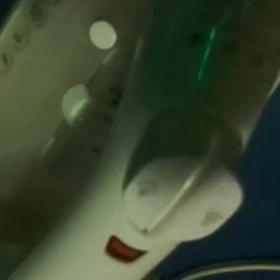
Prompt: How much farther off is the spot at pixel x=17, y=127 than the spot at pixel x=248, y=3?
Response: 7.9 centimetres.

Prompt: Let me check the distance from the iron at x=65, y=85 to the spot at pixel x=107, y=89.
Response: 1.9 centimetres.

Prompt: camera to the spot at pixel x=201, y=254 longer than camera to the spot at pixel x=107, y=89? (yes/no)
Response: Yes.

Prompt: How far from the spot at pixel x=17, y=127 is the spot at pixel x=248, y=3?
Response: 11.2 centimetres.

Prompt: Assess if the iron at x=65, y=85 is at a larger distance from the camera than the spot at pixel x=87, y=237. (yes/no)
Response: Yes.

